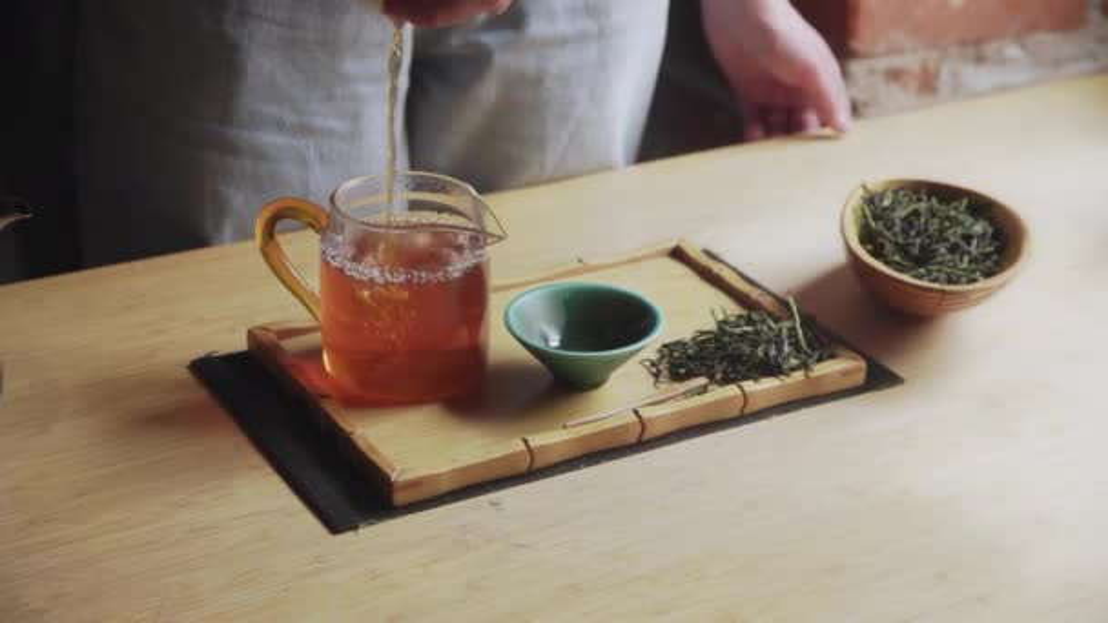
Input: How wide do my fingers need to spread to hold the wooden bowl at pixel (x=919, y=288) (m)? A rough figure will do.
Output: 0.09
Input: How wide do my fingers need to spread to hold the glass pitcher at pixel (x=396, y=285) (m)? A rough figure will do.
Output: 0.11
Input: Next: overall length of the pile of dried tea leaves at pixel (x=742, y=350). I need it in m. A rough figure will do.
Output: 0.09
